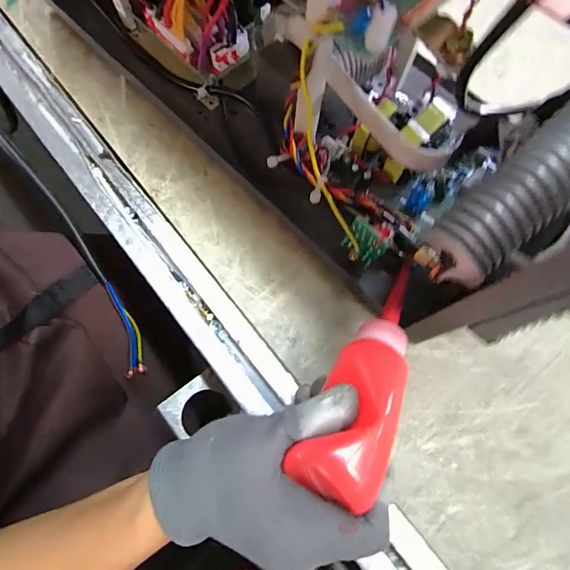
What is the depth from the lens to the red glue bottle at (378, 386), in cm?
20.6
